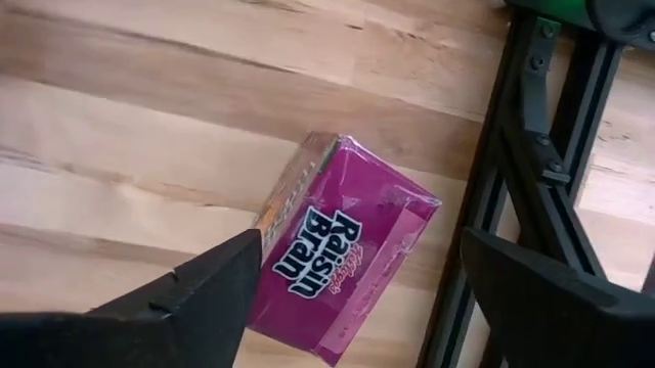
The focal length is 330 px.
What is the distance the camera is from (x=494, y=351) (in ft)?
0.833

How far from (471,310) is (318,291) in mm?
190

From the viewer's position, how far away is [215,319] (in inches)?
2.89

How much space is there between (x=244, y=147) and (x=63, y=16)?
0.120 meters

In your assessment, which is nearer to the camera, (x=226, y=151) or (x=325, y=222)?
(x=325, y=222)

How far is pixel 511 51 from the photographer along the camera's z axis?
0.231m

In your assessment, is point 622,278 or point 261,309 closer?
point 261,309

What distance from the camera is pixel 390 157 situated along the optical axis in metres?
0.232

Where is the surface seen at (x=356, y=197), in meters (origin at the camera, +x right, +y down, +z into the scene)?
(0.007, 0.003, 0.101)

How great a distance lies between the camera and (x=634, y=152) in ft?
0.877

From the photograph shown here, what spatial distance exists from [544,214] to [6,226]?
0.310m

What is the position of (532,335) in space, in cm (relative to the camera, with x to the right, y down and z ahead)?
(4.4, 3.3, 7.4)

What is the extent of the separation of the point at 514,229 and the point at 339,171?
204mm

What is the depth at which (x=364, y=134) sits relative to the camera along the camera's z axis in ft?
0.741

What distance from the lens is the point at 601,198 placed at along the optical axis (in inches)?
10.63

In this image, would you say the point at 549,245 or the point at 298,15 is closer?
the point at 549,245

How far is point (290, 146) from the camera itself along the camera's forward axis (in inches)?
8.61

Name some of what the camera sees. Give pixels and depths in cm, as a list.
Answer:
- pink cereal box [343, 260]: 10.2 cm
- black frame rail [532, 184]: 19.1 cm
